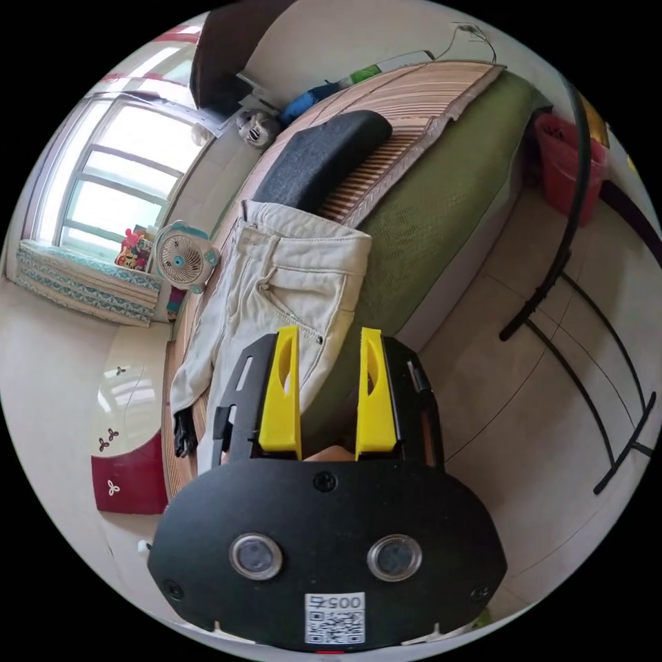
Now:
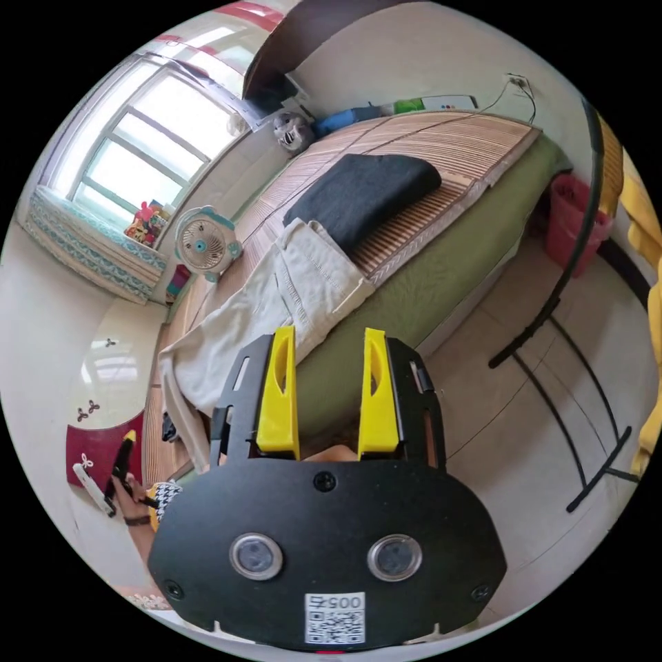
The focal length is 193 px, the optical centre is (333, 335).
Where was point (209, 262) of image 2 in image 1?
[191, 275]
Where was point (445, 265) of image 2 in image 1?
[410, 222]
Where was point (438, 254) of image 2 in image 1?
[398, 210]
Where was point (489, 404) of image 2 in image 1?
[505, 381]
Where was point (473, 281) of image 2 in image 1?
[455, 238]
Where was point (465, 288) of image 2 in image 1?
[446, 248]
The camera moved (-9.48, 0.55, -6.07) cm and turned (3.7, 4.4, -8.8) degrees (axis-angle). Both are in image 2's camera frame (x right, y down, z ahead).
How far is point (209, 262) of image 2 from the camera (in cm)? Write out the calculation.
In image 1: (191, 275)
Lens distortion: too large to triangulate
Estimated depth ≈ 82.8 cm
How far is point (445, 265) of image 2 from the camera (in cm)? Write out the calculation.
In image 1: (410, 222)
Lens distortion: too large to triangulate
Estimated depth ≈ 30.3 cm
